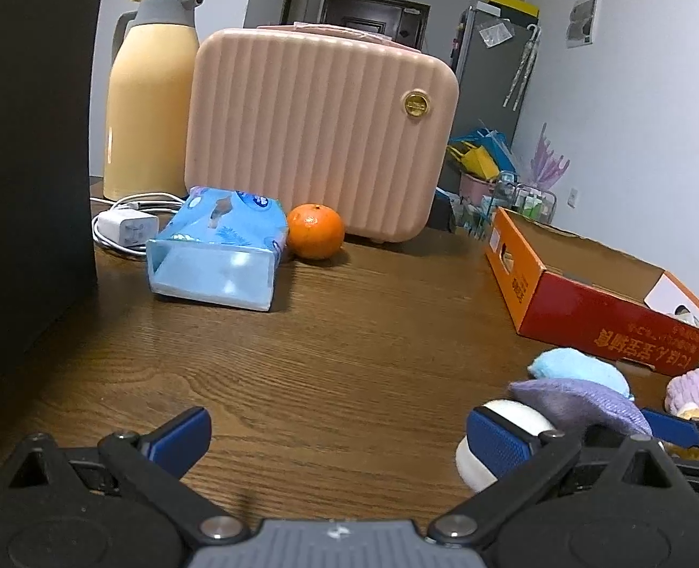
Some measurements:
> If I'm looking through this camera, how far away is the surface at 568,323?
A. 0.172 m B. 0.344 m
B
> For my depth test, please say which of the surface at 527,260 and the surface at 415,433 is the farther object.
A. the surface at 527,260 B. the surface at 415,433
A
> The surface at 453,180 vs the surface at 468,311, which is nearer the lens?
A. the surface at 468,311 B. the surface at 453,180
A
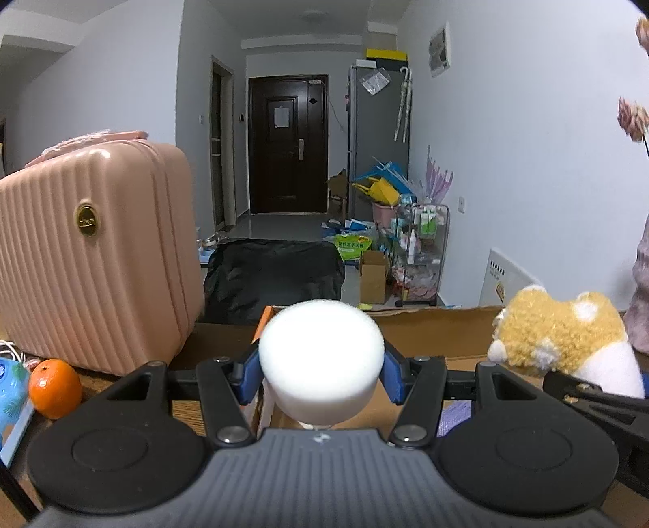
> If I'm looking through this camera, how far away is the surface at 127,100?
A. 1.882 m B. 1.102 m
A
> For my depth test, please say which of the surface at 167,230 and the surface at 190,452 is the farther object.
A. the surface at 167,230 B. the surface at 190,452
A
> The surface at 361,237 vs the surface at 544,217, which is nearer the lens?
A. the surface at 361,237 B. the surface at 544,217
B
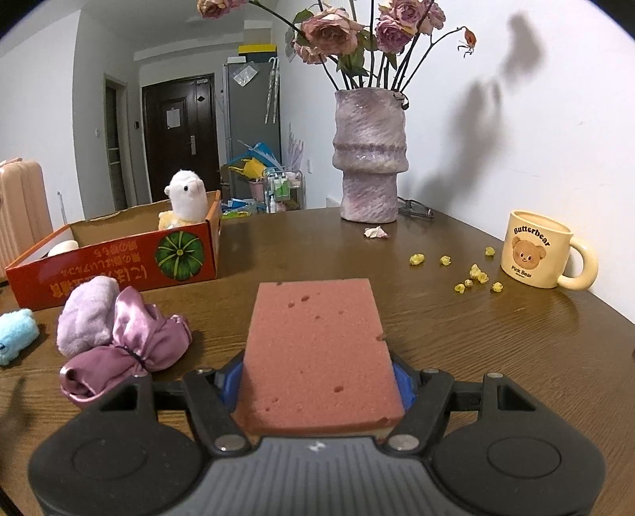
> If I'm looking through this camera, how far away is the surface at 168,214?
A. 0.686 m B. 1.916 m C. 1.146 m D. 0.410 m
D
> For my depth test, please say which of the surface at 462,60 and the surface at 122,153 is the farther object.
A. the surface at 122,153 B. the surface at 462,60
A
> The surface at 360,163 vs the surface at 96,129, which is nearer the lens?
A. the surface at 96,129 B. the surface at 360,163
B
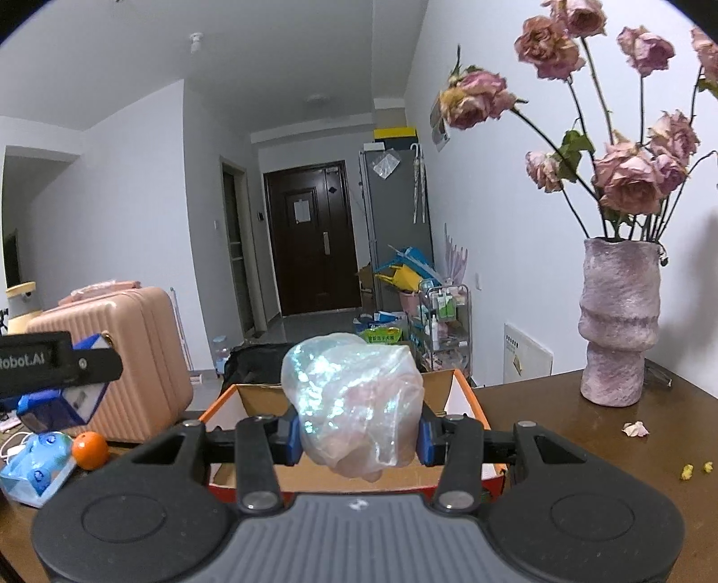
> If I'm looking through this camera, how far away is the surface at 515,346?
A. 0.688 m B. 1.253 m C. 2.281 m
B
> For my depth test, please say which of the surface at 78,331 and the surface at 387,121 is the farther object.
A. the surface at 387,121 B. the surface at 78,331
A
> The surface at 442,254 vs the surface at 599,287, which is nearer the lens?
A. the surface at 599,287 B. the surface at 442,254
A
